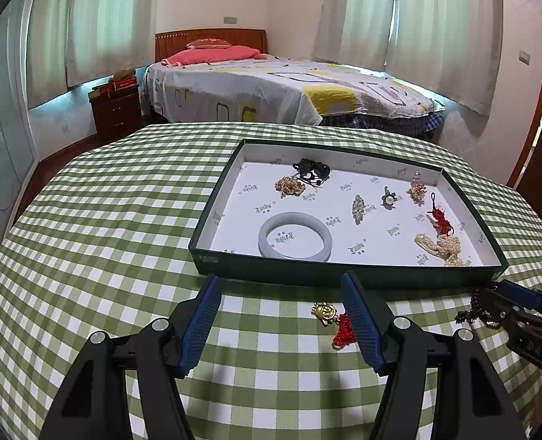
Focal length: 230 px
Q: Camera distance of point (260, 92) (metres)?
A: That's 0.641 m.
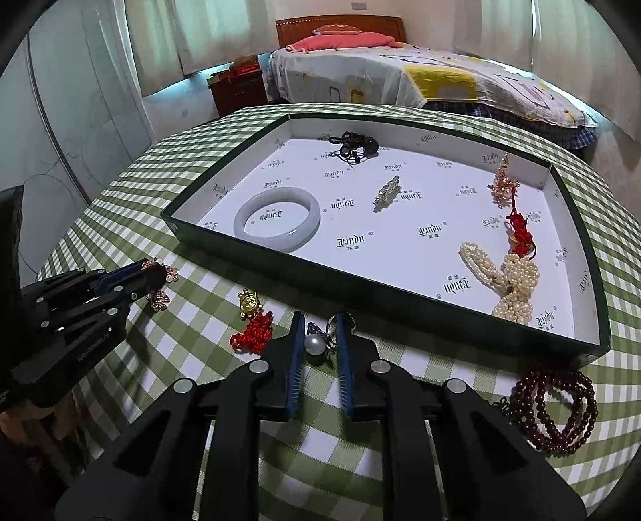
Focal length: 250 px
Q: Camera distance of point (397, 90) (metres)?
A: That's 0.435 m.
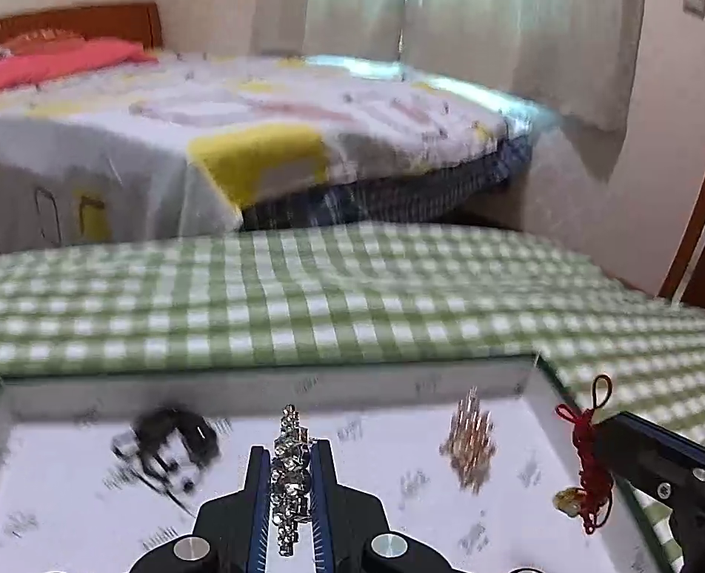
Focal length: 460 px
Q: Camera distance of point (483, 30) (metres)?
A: That's 1.414 m.
